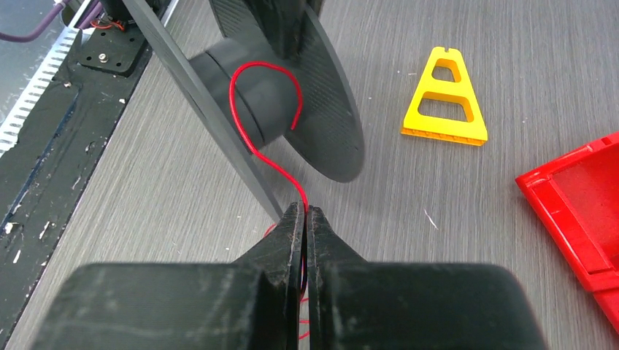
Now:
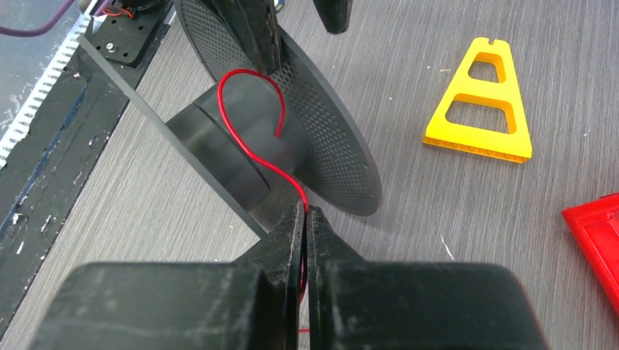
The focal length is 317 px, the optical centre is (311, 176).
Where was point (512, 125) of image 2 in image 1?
[469, 115]
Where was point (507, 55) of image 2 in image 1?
[460, 60]
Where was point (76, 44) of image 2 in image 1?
[63, 55]
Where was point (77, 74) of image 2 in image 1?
[67, 84]
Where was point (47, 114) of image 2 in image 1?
[36, 123]
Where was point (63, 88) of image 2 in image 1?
[53, 97]
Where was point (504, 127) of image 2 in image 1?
[464, 118]
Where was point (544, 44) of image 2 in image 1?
[486, 53]
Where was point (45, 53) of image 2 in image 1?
[29, 64]
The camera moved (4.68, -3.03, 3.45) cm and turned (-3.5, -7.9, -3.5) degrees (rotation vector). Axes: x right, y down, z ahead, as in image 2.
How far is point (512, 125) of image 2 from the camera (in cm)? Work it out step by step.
Match in image 1: (469, 115)
Lens distortion: small
With the camera's turn undone = (469, 115) rotated by (3.5, 7.9, 3.5) degrees = (535, 101)
Disparity in y = 101 - 125 = -24 px
Pixels from centre = 101 - 176 = -75 px
Depth = (focal length * move down - pixels from centre * move ahead) / disparity = (317 * (-3.03) - (-75) * 3.45) / (-24) = (-960.51 - (-258.75)) / (-24) = -701.76 / (-24) = 29.2 cm
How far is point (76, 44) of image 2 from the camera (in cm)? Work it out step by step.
Match in image 1: (63, 55)
Lens distortion: small
With the camera's turn undone = (63, 55) rotated by (3.5, 7.9, 3.5) degrees = (129, 31)
Disparity in x = 129 - 76 = 53 px
Pixels from centre = 129 - 311 = -182 px
Depth = (focal length * move right - pixels from centre * move ahead) / disparity = (317 * 4.68 - (-182) * 3.45) / 53 = (1483.56 - (-627.9)) / 53 = 2111.46 / 53 = 39.8 cm
